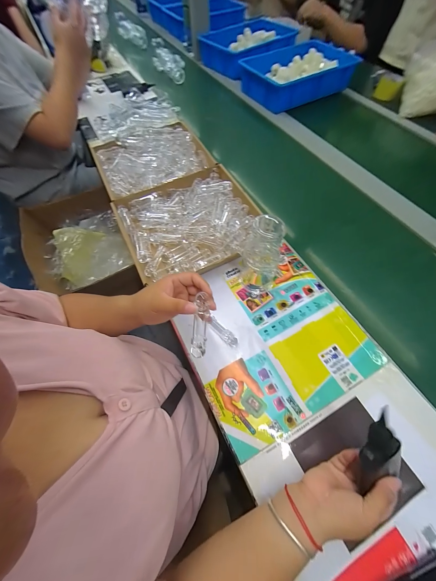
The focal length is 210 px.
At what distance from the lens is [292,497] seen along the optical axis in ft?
0.908

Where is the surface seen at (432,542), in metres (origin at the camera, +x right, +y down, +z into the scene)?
(0.295, 0.346, 0.292)

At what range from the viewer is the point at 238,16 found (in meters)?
1.153

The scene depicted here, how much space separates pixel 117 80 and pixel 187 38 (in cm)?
47.8

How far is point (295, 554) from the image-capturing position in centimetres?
24.3

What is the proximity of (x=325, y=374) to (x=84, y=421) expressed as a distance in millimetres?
383

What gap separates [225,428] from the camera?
362 millimetres

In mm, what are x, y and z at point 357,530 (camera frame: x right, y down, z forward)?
(162, 278, 246)

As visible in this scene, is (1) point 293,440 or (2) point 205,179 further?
(2) point 205,179

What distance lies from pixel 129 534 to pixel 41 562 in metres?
0.066

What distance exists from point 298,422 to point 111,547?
0.965 ft

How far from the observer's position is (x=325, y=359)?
0.407m

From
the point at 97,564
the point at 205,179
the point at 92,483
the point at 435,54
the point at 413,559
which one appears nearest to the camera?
the point at 97,564

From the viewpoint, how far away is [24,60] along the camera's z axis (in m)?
0.710

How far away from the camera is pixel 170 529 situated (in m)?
0.238

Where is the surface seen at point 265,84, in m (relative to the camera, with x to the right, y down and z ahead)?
(0.176, -0.765, 0.788)

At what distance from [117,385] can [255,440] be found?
24.4 cm

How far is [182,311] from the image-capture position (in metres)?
0.290

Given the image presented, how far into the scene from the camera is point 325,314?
0.444 meters

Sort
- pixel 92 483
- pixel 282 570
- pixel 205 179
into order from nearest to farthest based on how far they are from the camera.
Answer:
pixel 92 483, pixel 282 570, pixel 205 179

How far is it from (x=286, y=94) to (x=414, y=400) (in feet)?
3.352

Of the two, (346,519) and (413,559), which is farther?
(413,559)

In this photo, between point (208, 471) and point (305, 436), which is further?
point (208, 471)
